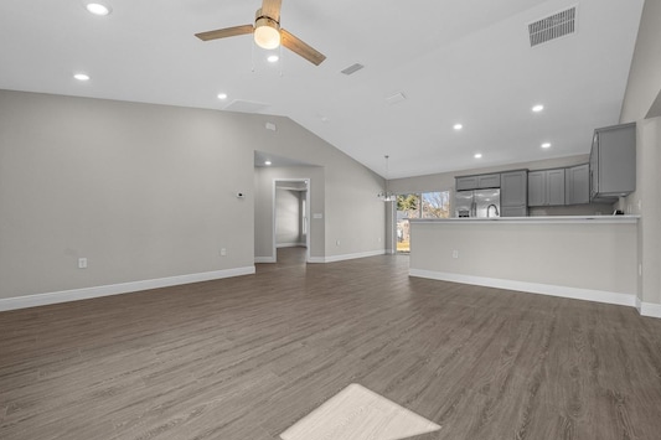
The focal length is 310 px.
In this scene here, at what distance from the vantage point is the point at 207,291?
438 centimetres

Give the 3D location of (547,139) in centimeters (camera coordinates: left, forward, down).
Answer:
(-435, 665, -162)

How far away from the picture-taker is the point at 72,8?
250 cm

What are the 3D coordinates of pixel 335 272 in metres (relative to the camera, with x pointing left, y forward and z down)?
(-0.07, 6.31, 1.06)

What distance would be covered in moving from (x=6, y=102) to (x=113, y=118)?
1098mm

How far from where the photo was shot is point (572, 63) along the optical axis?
4436mm

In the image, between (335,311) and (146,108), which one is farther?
(146,108)

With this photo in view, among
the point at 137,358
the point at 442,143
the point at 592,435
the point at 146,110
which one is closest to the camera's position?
the point at 592,435

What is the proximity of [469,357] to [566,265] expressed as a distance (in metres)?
2.92

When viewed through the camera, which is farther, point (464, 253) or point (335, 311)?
point (464, 253)

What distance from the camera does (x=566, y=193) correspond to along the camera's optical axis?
7.12m

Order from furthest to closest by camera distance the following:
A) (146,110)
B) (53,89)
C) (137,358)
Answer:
(146,110) → (53,89) → (137,358)

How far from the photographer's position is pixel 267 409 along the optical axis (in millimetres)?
1633

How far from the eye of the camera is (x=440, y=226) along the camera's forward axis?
5565mm

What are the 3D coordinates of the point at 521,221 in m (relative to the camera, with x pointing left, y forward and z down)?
(-2.73, 4.71, 0.02)

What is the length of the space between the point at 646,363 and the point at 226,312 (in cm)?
351

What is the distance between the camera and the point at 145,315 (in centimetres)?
324

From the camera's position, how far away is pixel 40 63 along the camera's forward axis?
315 centimetres

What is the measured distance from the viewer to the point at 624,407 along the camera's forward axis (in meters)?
1.75

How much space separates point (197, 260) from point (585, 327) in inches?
199

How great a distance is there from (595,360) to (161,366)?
10.1 feet

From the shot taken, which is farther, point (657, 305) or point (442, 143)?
point (442, 143)

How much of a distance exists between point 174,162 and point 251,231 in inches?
70.9
